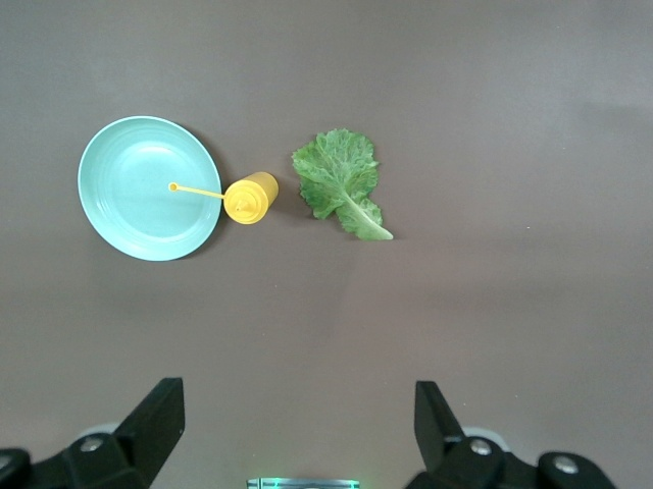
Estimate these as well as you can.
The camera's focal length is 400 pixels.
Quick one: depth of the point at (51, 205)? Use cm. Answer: around 57.2 centimeters
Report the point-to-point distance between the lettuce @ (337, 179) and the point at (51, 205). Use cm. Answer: around 42.0 centimeters
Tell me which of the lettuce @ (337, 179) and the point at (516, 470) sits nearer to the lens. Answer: the point at (516, 470)
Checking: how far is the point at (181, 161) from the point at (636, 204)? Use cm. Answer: around 64.9 centimeters
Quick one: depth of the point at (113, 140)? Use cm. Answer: around 53.4 centimeters
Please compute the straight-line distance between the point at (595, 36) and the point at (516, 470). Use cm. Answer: around 60.5 centimeters
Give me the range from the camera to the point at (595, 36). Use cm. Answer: around 51.0 centimeters
